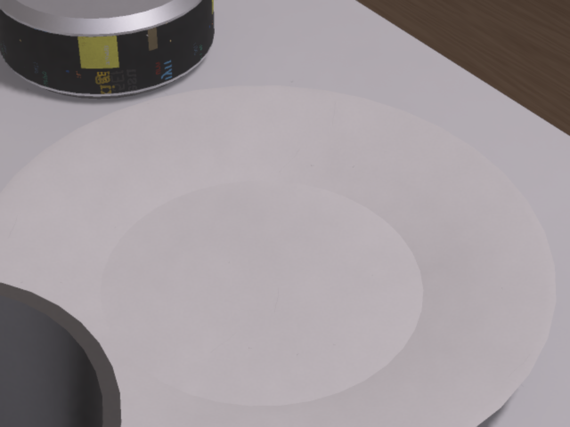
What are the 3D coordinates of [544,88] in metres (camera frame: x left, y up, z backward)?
(-0.430, 0.207, -1.974)

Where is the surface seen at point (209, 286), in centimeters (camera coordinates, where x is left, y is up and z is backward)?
(2.3, -2.3, -36.8)

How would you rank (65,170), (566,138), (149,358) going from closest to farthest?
(149,358), (65,170), (566,138)

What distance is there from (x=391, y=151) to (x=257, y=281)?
0.236 feet

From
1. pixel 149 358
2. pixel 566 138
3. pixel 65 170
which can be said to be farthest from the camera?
pixel 566 138

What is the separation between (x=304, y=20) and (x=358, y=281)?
16.1 centimetres

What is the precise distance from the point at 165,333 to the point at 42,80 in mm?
137

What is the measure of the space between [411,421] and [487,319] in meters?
0.047

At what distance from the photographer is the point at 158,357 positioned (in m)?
0.345

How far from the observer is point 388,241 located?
1.263 ft

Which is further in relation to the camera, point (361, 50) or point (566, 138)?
point (361, 50)

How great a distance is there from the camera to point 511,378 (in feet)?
1.063

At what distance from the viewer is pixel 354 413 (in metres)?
0.323

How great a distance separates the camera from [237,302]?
363mm

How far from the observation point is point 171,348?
34.8cm

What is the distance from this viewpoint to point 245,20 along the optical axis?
0.494 m

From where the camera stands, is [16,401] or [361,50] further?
[361,50]

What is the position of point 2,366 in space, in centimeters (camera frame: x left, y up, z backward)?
(5.4, -2.9, -22.9)

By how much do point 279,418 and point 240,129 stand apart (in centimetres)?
12.6

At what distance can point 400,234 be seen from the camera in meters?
0.387

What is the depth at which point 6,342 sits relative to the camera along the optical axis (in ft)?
0.737

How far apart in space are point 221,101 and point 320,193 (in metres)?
0.051

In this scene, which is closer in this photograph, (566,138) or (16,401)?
(16,401)
